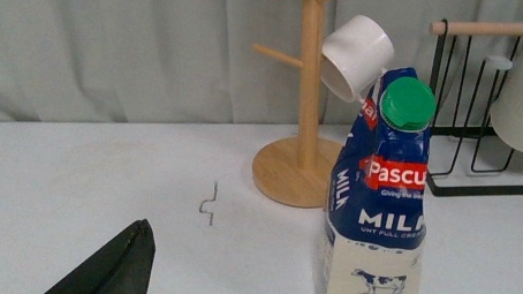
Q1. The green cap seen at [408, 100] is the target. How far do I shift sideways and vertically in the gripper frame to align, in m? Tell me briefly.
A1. Move 0.059 m right and 0.050 m down.

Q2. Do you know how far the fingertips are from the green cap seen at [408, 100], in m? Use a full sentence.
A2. Right now, the green cap seen at [408, 100] is 0.178 m from the gripper tips.

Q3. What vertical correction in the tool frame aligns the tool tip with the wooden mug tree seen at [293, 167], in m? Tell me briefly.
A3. You'd move 0.233 m down.

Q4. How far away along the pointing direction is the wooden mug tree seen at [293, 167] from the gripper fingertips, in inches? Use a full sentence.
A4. The fingertips would draw even with the wooden mug tree seen at [293, 167] after a forward move of 14.0 in.

